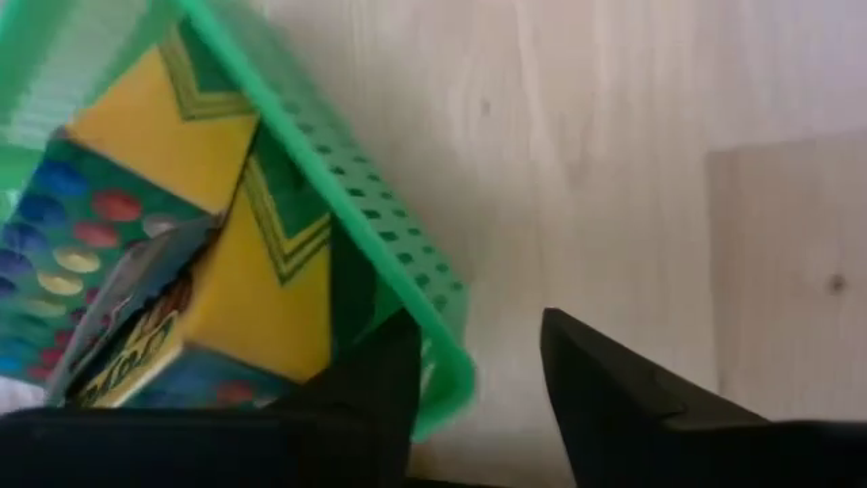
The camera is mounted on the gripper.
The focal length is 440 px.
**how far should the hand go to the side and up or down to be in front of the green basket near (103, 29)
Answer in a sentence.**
Adjust 14.2 cm to the left and 7.9 cm up.

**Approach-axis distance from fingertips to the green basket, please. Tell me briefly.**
Estimated 9.3 cm.

